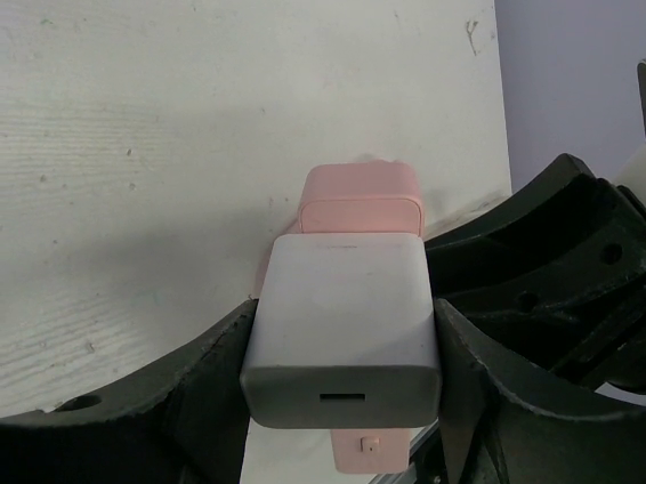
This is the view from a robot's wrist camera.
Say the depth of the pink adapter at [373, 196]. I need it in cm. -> Somewhere near 14.9 centimeters.
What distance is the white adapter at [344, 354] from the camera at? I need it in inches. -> Roughly 4.5 inches.
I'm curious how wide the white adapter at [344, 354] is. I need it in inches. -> About 1.9 inches.
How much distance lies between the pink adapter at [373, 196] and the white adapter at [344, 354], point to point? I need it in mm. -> Close to 56 millimeters.
